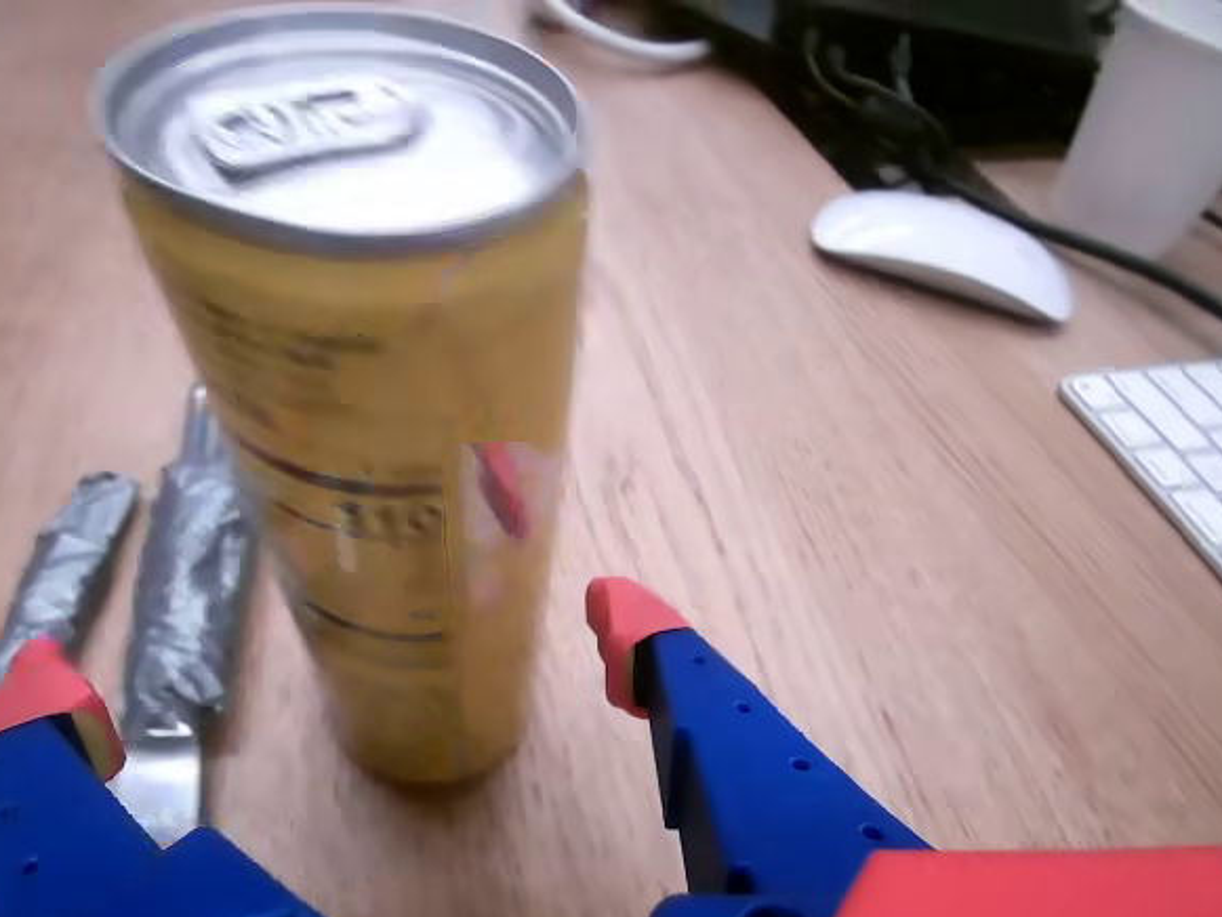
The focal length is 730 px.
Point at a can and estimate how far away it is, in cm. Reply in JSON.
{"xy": [377, 400], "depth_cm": 9.9}
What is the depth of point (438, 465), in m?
0.11
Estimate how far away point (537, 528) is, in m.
0.14
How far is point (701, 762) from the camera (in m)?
0.09
